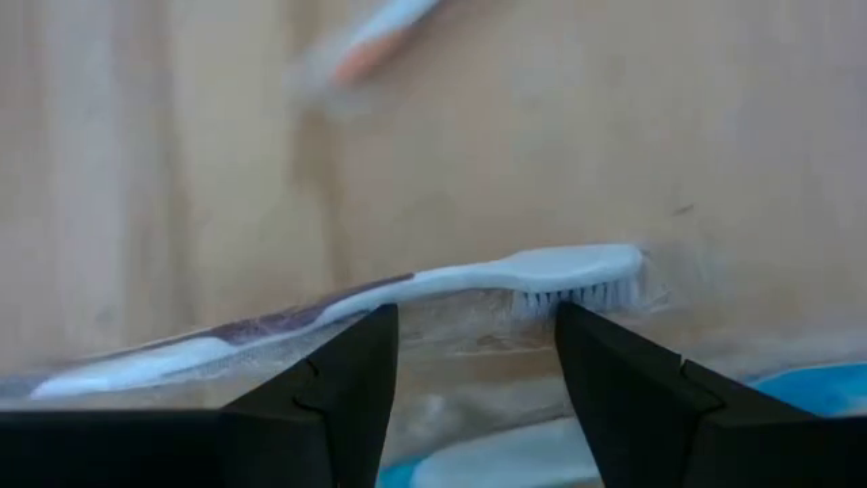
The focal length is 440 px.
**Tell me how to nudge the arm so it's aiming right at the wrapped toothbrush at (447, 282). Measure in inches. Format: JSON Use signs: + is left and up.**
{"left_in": 0.3, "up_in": 0.5}

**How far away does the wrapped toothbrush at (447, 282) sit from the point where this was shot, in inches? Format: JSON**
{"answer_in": 4.1}

